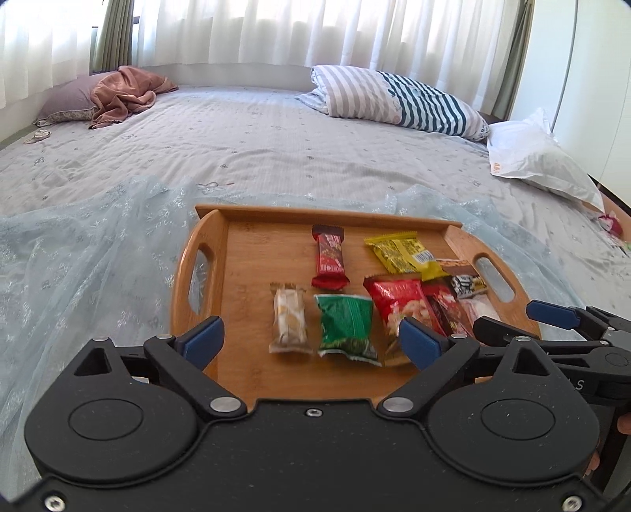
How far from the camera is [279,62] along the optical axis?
4.347 feet

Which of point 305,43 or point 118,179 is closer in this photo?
point 118,179

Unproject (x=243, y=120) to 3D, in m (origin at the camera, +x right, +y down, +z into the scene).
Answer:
(-0.210, -0.378, 0.797)

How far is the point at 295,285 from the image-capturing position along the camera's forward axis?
0.264 m

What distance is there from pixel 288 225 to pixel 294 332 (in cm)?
16.9

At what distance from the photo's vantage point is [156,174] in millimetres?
441

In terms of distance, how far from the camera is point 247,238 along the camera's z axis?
33.0 cm

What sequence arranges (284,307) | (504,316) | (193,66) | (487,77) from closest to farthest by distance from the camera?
(284,307) → (504,316) → (193,66) → (487,77)

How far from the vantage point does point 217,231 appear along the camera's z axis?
310 mm

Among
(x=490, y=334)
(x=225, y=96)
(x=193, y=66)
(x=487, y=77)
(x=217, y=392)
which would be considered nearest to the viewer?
(x=217, y=392)

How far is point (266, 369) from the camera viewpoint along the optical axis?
0.208 meters

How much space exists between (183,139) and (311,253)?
0.489 meters

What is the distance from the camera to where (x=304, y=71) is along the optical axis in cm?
137.4

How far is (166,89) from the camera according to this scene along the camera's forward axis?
115.5cm

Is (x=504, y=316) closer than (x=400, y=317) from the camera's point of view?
No

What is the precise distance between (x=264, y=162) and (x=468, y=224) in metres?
0.385

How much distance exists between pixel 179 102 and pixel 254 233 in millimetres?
959

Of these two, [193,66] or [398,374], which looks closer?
[398,374]

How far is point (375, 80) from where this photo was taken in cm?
111.9

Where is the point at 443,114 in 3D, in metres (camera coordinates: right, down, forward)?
(0.615, -0.640, 1.201)

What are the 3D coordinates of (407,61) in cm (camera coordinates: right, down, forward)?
(53.0, -107.1, 137.7)

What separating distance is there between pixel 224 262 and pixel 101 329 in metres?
0.142

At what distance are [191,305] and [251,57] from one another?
4.959ft
